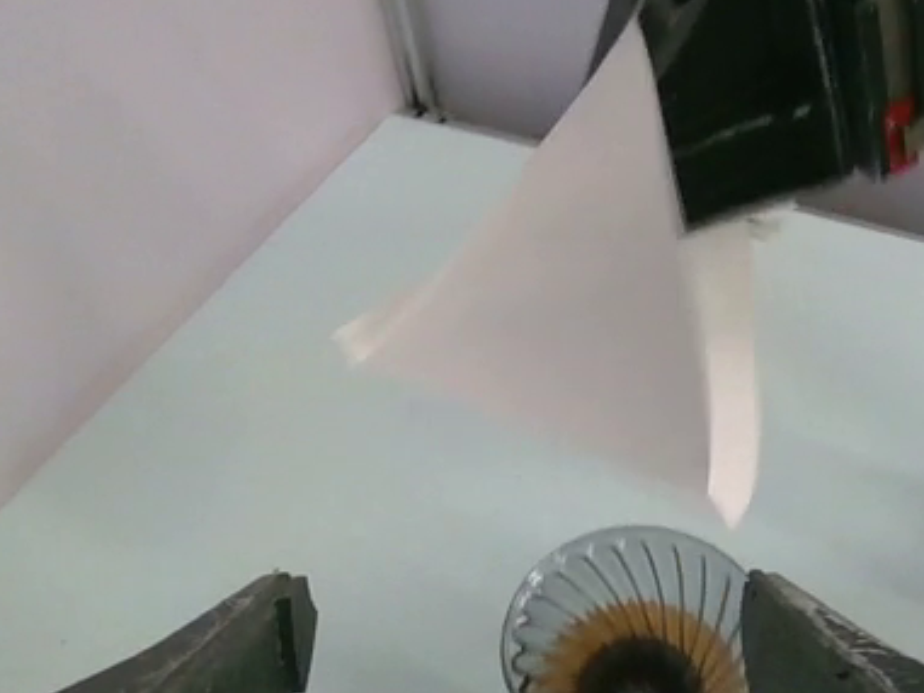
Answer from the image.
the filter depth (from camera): 17 inches.
